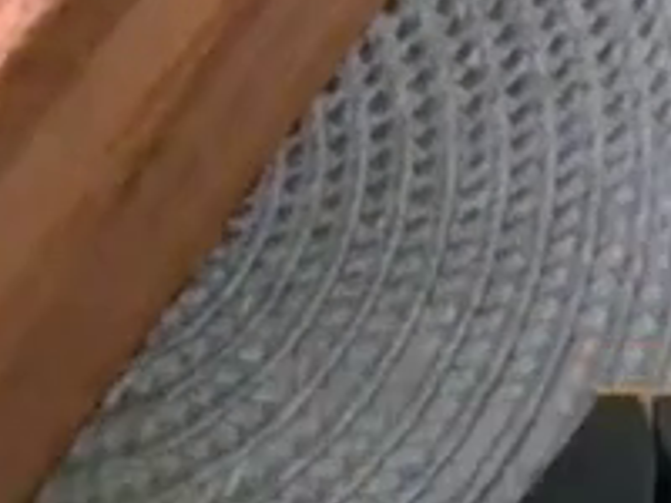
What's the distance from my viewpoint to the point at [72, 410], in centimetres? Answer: 12.7 centimetres
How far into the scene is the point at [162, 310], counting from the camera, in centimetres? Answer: 13.2 centimetres
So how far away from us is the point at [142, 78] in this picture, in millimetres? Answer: 106 millimetres
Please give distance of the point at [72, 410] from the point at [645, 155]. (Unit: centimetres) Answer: 7.1 centimetres
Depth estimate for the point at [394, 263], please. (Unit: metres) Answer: 0.128 metres
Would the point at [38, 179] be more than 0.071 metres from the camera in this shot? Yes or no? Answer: Yes
